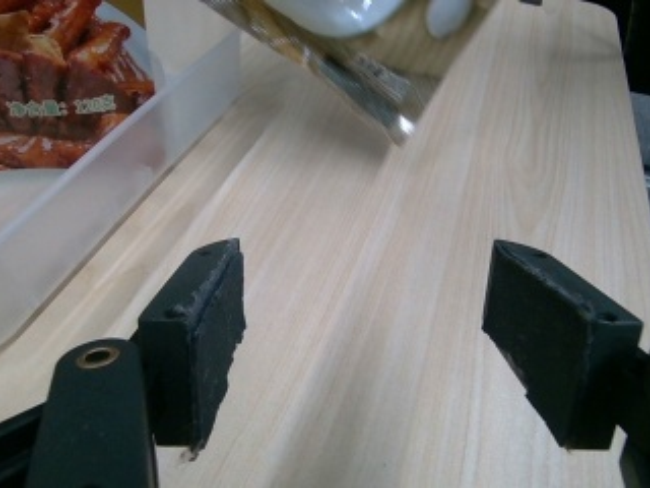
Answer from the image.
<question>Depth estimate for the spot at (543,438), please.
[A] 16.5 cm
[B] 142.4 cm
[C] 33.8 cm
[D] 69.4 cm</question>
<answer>[A] 16.5 cm</answer>
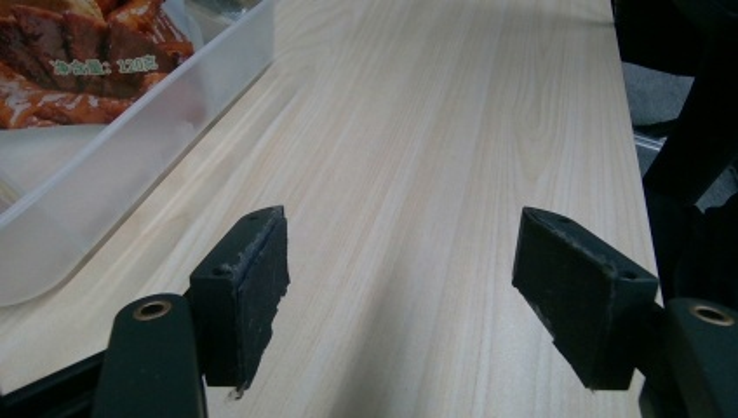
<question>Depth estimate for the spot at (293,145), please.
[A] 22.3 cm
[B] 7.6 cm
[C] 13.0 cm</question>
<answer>[A] 22.3 cm</answer>
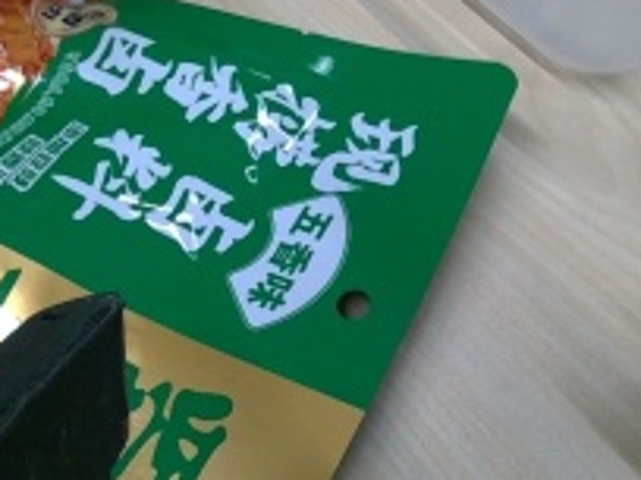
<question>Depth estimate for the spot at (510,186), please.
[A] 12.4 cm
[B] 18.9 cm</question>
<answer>[B] 18.9 cm</answer>
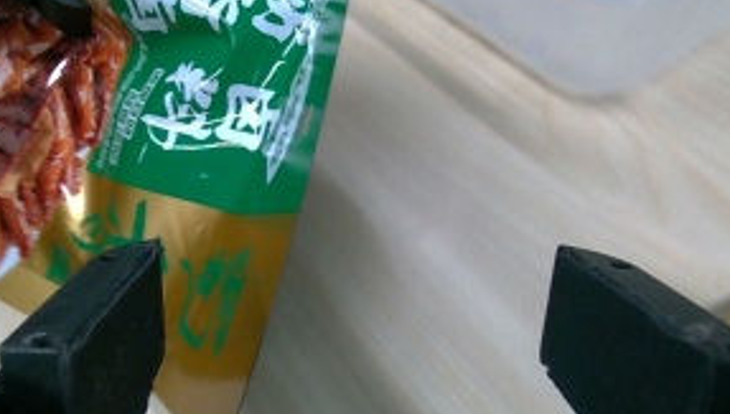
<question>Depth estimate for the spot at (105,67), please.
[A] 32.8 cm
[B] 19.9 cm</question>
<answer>[B] 19.9 cm</answer>
